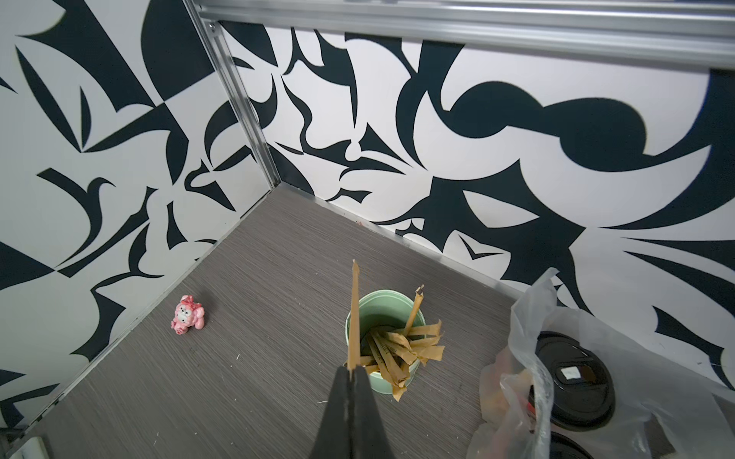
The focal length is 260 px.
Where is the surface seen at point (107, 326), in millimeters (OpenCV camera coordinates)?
(-550, 197, 574)

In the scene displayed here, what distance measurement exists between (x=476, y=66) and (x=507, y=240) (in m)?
0.283

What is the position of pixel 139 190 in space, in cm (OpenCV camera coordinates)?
(-44.0, -7.9, 52.8)

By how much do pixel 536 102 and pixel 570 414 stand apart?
0.317m

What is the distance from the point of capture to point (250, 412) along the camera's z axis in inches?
17.31

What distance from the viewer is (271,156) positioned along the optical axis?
0.737 m

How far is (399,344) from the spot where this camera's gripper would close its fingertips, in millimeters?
252

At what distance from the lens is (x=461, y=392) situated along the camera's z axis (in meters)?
0.423

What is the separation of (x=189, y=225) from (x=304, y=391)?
1.534ft

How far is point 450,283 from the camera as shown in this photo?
532mm

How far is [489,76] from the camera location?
0.316 metres

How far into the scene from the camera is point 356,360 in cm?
11.7

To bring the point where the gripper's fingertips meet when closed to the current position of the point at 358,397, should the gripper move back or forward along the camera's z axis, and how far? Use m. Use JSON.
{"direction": "back", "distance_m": 0.020}

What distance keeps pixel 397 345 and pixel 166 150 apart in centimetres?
57.8

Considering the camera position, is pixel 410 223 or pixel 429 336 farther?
pixel 410 223

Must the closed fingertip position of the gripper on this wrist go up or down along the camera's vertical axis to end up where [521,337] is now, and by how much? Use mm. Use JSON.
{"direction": "down", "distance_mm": 36}

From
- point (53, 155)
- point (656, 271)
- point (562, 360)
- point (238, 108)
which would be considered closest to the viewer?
point (562, 360)

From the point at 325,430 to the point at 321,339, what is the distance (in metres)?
0.459

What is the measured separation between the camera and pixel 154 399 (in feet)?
1.540

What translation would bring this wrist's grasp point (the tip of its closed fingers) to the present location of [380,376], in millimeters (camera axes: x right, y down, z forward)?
(32, 115, 219)

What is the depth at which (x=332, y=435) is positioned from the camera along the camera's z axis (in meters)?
0.063

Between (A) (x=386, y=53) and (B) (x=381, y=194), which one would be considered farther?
(B) (x=381, y=194)

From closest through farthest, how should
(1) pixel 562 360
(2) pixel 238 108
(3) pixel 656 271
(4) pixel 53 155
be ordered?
1. (1) pixel 562 360
2. (3) pixel 656 271
3. (4) pixel 53 155
4. (2) pixel 238 108

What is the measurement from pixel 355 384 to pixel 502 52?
0.359 m

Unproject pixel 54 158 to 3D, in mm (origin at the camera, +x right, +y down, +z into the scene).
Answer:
(-483, -111, 415)

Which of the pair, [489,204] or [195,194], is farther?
[195,194]

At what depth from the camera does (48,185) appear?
420 mm
